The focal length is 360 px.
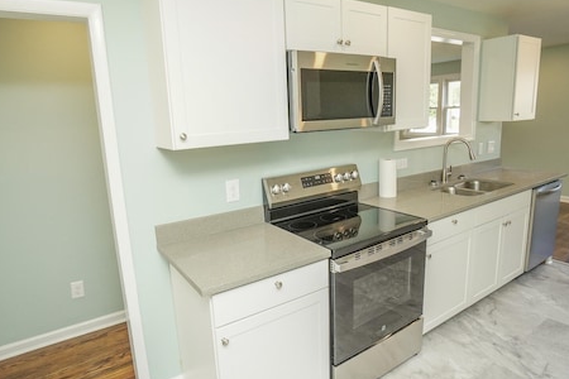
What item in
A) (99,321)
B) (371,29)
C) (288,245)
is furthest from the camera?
(99,321)

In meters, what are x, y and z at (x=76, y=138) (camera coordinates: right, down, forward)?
(-1.42, -0.35, 2.47)

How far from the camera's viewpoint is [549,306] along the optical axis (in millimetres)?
2745

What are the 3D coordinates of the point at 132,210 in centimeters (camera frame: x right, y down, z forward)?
(-77, 11, 182)

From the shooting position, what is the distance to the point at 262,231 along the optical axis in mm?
2021

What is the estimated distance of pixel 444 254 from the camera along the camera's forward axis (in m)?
2.31

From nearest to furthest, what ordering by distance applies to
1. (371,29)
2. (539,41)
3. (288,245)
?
(288,245)
(371,29)
(539,41)

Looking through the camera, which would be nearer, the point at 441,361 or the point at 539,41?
the point at 441,361

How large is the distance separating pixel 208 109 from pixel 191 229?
2.28 feet

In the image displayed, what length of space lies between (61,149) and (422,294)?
99.4 inches

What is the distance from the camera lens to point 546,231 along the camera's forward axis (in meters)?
3.24

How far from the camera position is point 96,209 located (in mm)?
2595

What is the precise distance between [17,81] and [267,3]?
1690mm

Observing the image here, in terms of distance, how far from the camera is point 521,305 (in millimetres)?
2779

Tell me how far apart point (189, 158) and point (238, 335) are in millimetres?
949

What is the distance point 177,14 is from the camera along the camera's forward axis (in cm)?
152

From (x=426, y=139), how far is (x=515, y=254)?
1219 mm

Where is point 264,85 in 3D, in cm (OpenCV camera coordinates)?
(-9, -52, 176)

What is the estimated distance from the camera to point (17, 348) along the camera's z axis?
2.45 m

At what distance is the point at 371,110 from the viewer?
81.2 inches

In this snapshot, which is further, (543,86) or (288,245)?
(543,86)

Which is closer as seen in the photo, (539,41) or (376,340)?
(376,340)

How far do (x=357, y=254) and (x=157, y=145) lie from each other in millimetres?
1144
